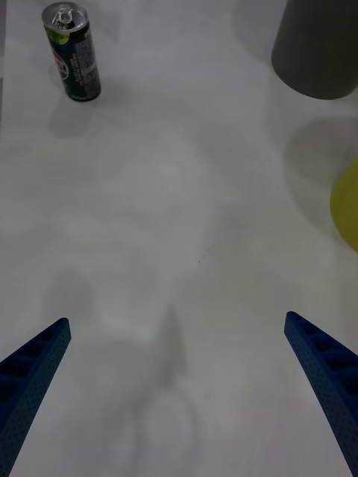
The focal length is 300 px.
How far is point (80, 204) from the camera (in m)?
0.357
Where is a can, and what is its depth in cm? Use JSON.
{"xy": [68, 32], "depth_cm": 32.2}
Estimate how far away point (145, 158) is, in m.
0.396
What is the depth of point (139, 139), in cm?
40.7
